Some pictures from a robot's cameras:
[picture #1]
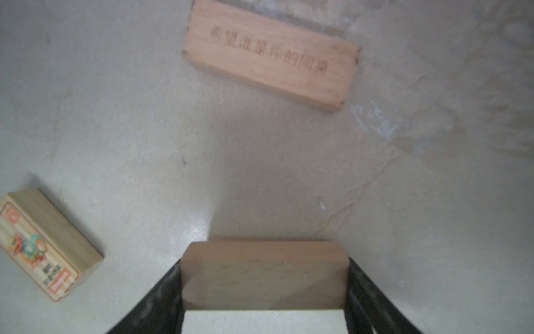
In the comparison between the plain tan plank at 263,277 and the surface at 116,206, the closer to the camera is the plain tan plank at 263,277.
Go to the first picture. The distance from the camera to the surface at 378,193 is 0.096 m.
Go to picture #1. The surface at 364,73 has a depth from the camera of 0.090 m.
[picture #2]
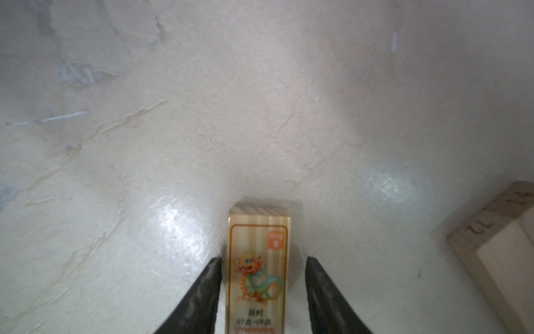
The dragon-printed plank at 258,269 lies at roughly 0.084 m from the camera.
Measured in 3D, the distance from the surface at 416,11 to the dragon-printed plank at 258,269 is 0.143 m.
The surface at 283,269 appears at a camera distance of 0.085 m.
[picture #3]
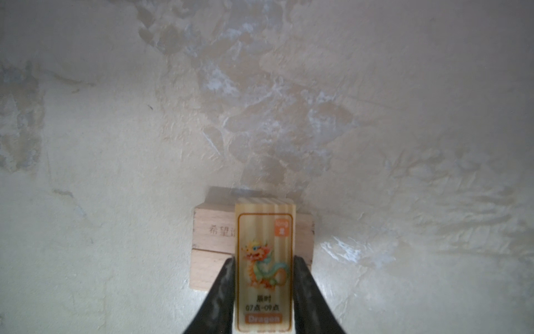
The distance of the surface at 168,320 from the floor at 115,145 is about 0.127 m.
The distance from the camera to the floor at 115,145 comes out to 0.138 m.
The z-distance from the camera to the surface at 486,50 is 0.110 m.
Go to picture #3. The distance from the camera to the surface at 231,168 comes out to 0.129 m.
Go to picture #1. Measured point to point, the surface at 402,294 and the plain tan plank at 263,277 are 0.081 m apart.
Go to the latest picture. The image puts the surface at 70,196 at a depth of 0.144 m.
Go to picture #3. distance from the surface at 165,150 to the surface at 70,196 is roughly 0.086 m
